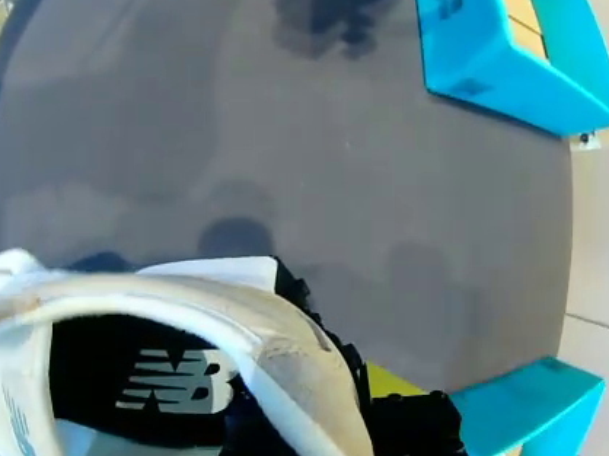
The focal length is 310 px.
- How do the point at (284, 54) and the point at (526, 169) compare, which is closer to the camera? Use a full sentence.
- Checking the point at (284, 54) against the point at (526, 169), the one with less depth is the point at (284, 54).
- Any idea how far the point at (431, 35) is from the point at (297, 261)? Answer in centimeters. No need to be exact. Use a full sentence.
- The estimated distance from the point at (297, 261) to the point at (431, 35) is 31 centimetres.
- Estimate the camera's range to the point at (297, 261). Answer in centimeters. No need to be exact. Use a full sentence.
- The camera is separated from the point at (297, 261) by 30 centimetres.
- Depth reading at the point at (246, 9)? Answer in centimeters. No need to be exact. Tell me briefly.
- The point at (246, 9) is at a depth of 28 centimetres.
